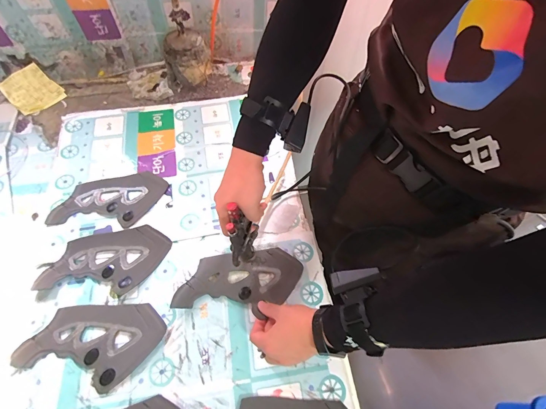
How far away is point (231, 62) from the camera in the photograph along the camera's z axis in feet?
2.832

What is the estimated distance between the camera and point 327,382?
1.489 ft

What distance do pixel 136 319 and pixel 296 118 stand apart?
16.77 inches

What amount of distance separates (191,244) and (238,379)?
24.9 centimetres

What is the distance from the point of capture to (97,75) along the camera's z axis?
2.673 feet

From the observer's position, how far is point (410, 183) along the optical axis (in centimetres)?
35.0

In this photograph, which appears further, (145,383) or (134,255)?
(134,255)

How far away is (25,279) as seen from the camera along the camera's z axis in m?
0.521

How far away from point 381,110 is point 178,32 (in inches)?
23.23

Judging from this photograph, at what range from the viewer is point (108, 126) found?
719 mm

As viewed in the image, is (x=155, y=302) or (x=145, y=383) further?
(x=155, y=302)

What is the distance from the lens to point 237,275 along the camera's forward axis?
0.532 meters

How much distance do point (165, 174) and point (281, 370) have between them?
45.7 cm

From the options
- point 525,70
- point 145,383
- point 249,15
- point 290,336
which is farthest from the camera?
point 249,15

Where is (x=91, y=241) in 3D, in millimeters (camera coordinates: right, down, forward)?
(-352, 72, 555)

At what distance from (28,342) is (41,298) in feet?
0.246

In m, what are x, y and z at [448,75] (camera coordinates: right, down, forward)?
(0.140, -0.103, 0.229)

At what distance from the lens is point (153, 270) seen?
0.537m

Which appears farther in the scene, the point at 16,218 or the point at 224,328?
the point at 16,218

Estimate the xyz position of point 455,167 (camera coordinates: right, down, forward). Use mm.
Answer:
(178, -36, 280)

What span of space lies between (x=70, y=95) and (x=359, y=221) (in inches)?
32.38

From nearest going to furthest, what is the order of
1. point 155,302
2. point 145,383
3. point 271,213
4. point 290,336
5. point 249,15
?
point 290,336
point 145,383
point 155,302
point 271,213
point 249,15

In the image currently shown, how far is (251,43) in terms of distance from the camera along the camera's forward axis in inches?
33.46
